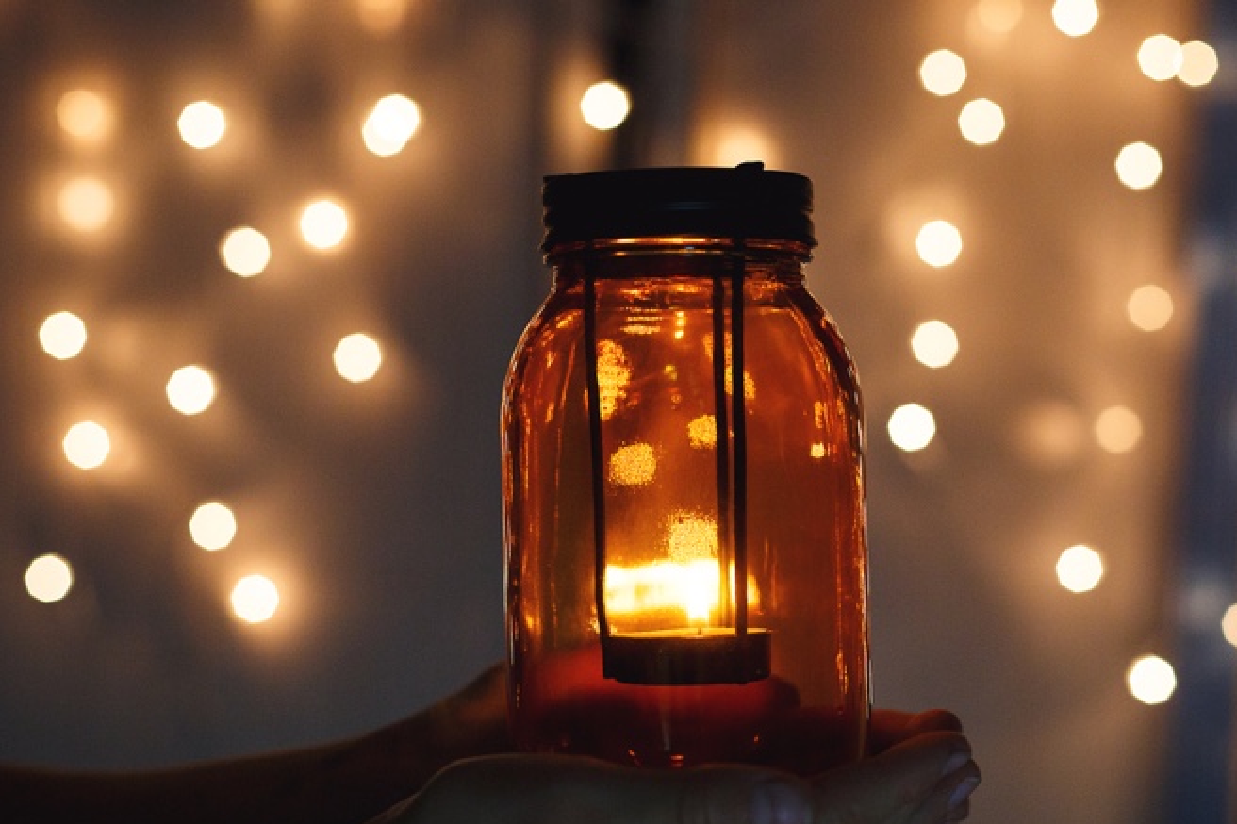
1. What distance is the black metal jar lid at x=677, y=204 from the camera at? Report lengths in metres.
0.585
